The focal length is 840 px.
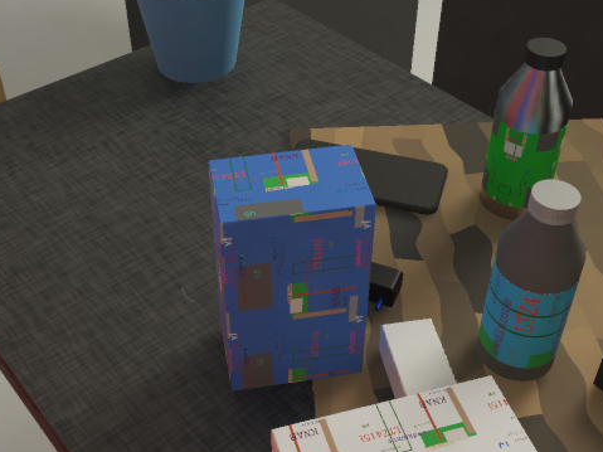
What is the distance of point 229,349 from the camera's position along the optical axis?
572 mm

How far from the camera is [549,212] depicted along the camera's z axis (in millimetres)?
526

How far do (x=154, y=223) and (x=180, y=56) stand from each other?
0.231 metres

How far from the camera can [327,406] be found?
596 millimetres

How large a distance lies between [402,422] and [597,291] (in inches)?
10.38

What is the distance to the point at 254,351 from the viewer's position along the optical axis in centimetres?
57.9

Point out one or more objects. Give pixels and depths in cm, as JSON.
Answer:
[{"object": "bottle", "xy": [526, 130], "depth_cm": 68.2}, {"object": "box", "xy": [292, 263], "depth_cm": 53.0}]

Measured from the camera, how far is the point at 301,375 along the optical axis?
606mm

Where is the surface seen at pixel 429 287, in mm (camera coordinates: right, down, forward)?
(103, 50, 683)

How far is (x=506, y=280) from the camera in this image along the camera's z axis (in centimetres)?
56.3

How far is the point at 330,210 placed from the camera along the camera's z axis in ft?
1.661

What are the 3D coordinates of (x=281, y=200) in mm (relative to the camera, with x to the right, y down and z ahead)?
(-12, -15, 512)

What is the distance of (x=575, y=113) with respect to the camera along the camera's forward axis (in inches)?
48.43
